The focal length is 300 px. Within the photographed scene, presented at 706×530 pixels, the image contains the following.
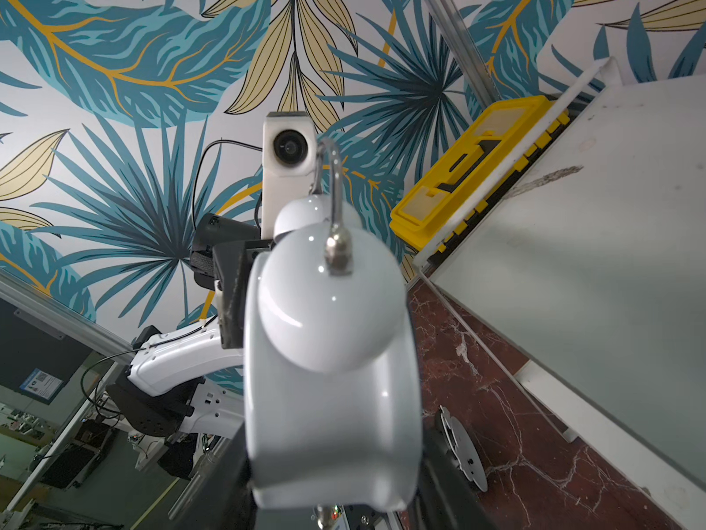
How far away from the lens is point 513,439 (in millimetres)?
451

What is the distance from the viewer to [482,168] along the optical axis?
1.899 ft

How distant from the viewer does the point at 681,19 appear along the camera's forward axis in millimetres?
432

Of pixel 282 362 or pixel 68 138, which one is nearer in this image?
pixel 282 362

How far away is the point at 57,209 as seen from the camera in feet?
1.747

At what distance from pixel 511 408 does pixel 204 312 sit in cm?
65.0

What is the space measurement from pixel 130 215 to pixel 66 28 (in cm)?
30.2

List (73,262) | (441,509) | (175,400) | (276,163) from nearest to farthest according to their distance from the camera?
(441,509)
(276,163)
(175,400)
(73,262)

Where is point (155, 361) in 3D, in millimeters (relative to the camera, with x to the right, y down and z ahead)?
(-243, 109, 346)

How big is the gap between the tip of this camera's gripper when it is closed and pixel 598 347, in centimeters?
13.7

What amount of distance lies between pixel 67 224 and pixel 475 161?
82.0cm

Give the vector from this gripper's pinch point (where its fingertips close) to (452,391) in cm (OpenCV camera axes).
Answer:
(18.2, 16.2, 45.7)

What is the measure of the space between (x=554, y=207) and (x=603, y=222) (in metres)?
0.034

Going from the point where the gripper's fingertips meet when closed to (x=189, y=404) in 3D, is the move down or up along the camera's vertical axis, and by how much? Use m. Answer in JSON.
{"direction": "down", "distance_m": 0.137}

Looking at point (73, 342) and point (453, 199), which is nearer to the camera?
point (453, 199)

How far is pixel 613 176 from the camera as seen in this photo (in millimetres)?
202

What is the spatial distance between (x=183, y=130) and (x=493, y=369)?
707mm

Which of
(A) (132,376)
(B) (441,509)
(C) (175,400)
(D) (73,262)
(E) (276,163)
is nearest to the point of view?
(B) (441,509)

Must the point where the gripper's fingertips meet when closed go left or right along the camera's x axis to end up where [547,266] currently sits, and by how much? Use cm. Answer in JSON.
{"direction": "right", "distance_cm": 12.6}

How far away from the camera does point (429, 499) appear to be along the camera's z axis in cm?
7.4

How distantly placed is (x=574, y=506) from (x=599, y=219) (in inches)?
14.24

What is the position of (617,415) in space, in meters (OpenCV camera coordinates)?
(0.110, 0.059, 0.135)

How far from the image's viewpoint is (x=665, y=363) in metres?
0.135

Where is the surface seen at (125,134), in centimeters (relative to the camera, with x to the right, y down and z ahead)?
(-43.6, -23.2, 53.0)

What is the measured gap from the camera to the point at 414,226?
605 mm

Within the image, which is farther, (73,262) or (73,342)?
(73,342)

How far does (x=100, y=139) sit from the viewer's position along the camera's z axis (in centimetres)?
52.0
